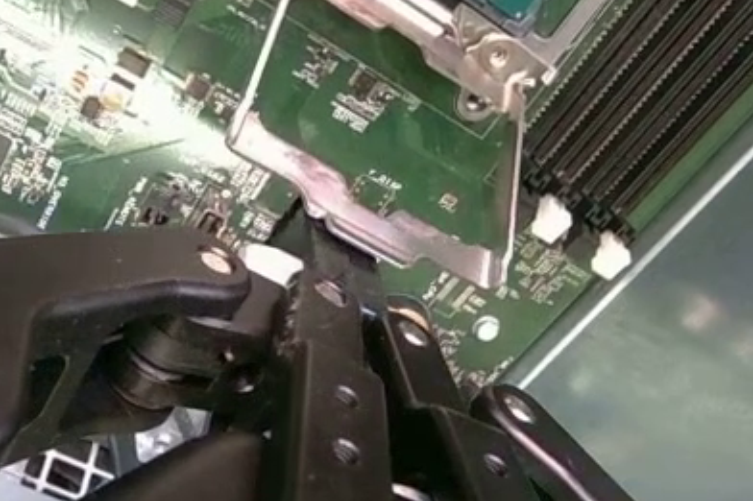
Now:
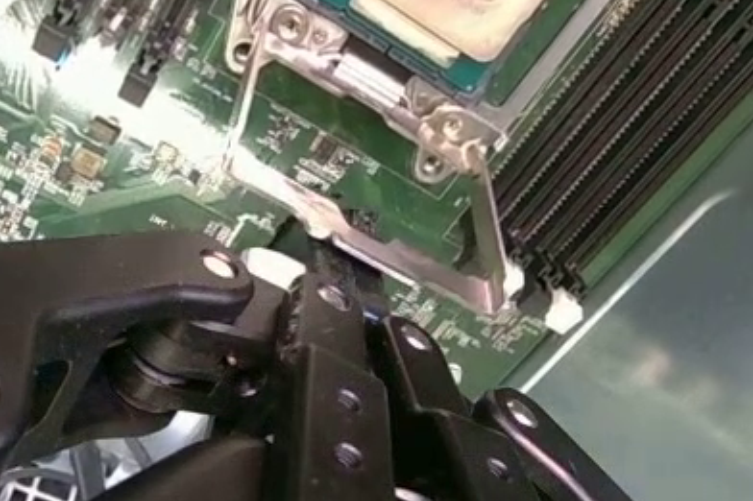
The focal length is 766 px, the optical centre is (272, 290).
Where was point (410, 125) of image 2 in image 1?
[449, 63]
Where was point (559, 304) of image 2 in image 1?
[606, 248]
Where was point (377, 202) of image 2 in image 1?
[417, 142]
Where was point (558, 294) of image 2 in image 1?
[605, 237]
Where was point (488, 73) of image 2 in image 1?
[539, 0]
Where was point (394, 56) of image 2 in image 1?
out of view
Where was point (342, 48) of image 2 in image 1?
out of view
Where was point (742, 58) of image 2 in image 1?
out of view
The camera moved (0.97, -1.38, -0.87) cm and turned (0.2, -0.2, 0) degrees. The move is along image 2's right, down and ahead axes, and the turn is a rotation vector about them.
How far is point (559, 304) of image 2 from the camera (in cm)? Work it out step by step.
Match in image 1: (606, 248)
Lens distortion: small
With the camera's turn undone = (606, 248) rotated by (-0.2, 0.2, 0) degrees = (609, 251)
Disparity in y = 251 - 304 = -53 px
Pixels from centre = 251 - 290 = -39 px
Depth = (focal length * move down - pixels from centre * move ahead) / disparity = (766 * (-1.38) - (-39) * (-0.87)) / (-53) = (-1057.08 - 33.93) / (-53) = -1091.01 / (-53) = 20.6 cm
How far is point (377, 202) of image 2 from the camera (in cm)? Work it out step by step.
Match in image 1: (417, 142)
Lens distortion: small
With the camera's turn undone = (417, 142) rotated by (-0.2, 0.2, 0) degrees = (420, 145)
Disparity in y = 145 - 202 = -57 px
Pixels from centre = 145 - 290 = -145 px
Depth = (focal length * move down - pixels from centre * move ahead) / disparity = (766 * (-1.38) - (-145) * (-0.87)) / (-57) = (-1057.08 - 126.15) / (-57) = -1183.23 / (-57) = 20.8 cm
